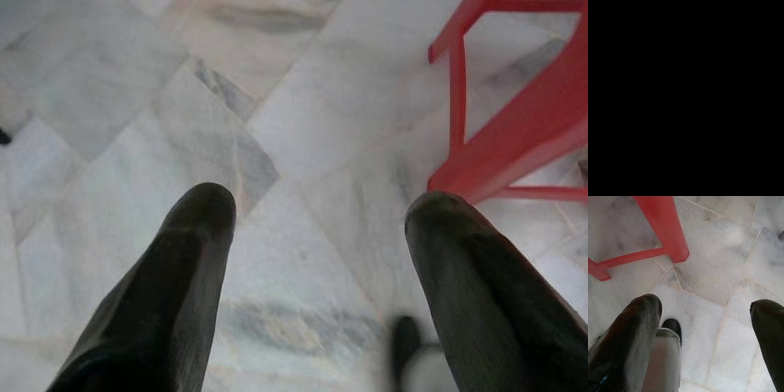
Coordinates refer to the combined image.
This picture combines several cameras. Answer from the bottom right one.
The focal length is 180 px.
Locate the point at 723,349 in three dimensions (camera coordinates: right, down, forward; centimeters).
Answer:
(13.1, 19.6, 62.1)

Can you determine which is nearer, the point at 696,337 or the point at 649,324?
the point at 649,324

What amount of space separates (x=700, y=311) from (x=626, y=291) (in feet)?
0.890

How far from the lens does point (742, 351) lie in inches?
24.34

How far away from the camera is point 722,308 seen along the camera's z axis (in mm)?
629

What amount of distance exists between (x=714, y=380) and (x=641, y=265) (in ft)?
1.575

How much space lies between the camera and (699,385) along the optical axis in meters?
0.620

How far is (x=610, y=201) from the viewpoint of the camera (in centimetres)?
65.0

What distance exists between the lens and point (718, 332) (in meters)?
0.625

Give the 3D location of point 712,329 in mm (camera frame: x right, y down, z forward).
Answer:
(92, 124, 627)

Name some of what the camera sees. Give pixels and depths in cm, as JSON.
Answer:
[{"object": "stool leg", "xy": [661, 225], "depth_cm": 37.7}]

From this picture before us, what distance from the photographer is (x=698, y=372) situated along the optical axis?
0.621 m

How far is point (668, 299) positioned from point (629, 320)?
56.7cm

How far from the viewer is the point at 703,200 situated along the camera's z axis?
64.7 centimetres

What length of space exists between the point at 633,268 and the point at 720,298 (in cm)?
32.7

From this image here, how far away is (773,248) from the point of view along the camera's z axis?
0.639 m

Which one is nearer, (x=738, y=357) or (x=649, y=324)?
(x=649, y=324)
